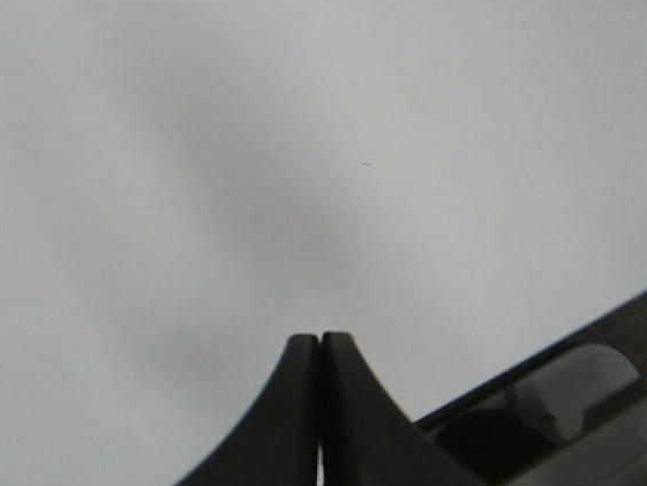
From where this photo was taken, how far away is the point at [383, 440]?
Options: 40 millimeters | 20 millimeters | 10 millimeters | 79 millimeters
79 millimeters
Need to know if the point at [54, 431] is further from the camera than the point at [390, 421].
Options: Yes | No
Yes
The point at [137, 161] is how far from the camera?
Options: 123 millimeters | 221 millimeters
221 millimeters
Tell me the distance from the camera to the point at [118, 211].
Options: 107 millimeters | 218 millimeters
218 millimeters
